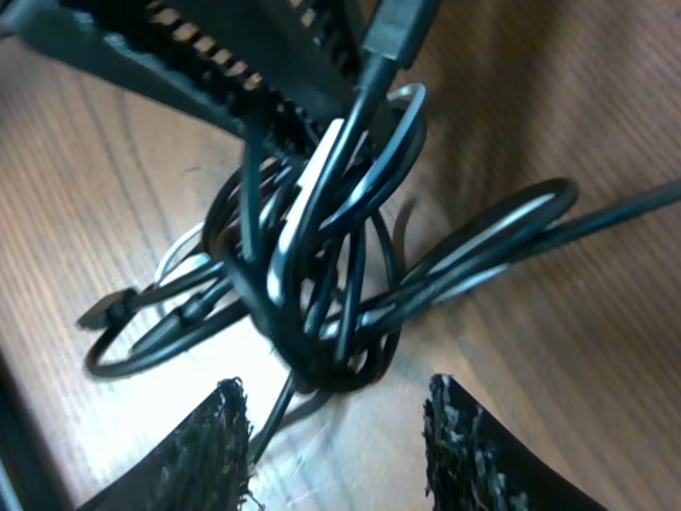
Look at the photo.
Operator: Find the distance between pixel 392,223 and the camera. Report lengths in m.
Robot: 0.194 m
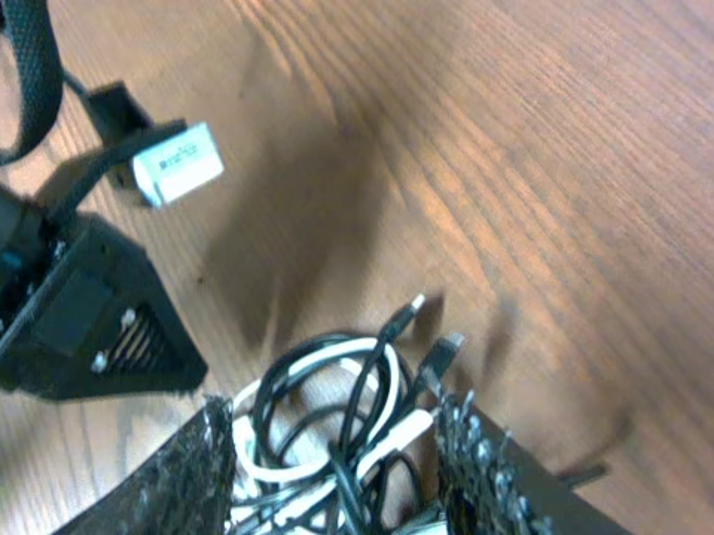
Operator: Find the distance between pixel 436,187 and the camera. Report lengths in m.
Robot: 0.305 m
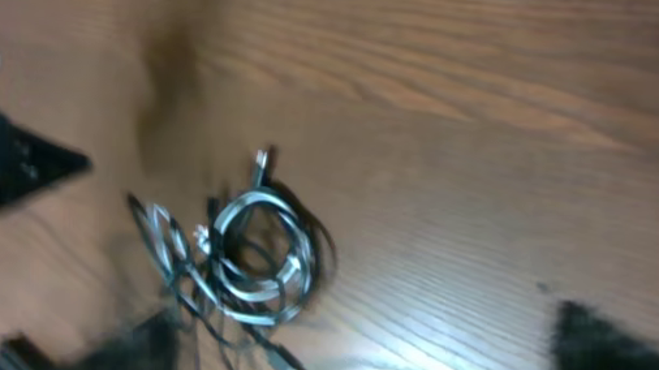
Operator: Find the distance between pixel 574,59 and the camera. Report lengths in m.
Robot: 0.260 m
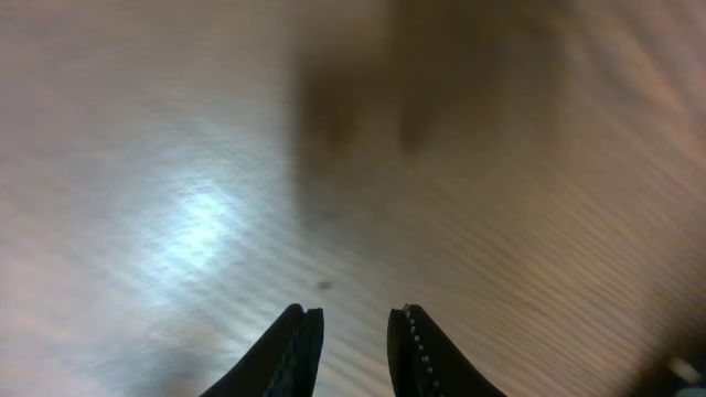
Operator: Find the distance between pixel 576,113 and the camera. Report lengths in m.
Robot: 0.149 m
